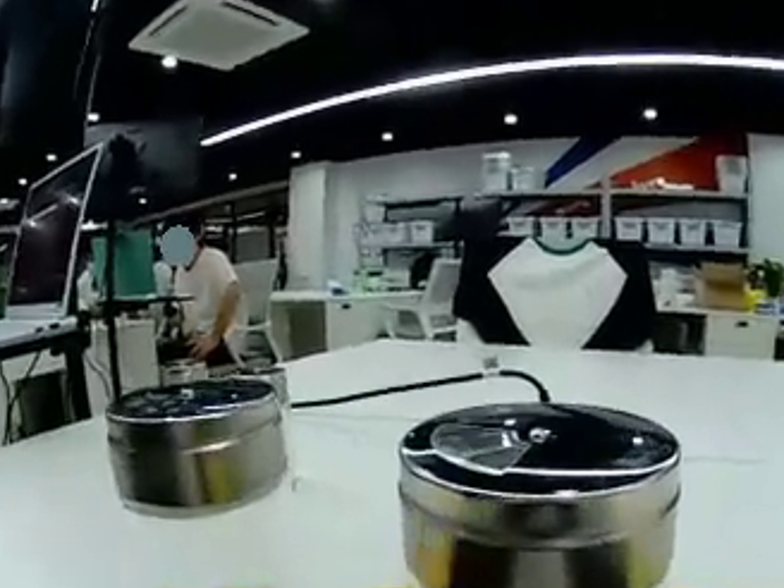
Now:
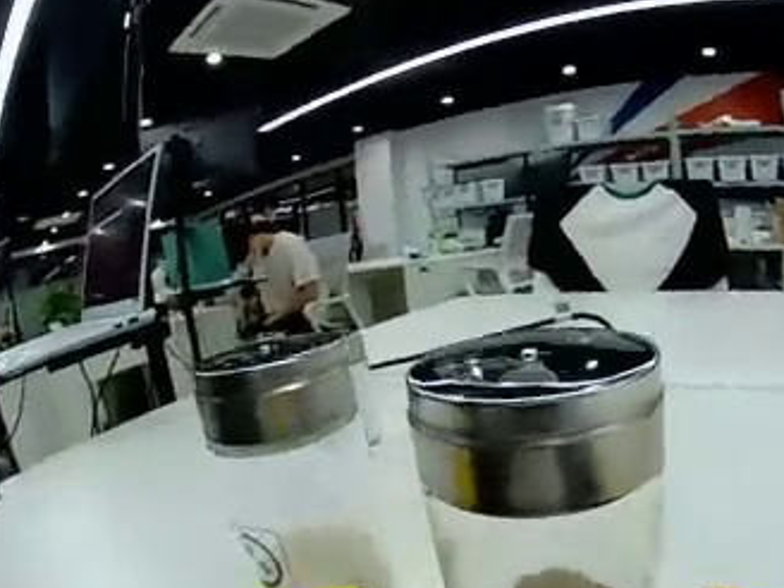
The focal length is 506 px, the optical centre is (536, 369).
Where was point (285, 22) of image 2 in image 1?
[244, 35]
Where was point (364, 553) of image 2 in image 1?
out of view
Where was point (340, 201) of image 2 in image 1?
[270, 227]
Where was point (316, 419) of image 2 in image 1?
[243, 484]
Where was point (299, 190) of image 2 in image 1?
[231, 210]
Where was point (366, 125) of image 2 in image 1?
[305, 152]
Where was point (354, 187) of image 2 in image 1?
[286, 214]
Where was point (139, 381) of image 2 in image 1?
[56, 387]
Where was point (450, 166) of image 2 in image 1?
[382, 203]
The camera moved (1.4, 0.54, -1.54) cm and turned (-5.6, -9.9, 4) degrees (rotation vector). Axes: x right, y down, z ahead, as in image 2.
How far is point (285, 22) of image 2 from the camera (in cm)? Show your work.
Match in image 1: (244, 35)
Lens distortion: too large to triangulate
Depth by eye ≈ 233.7 cm
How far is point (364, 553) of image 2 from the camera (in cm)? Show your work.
Match in image 1: out of view, so can't triangulate
Depth by eye ≈ 15.0 cm
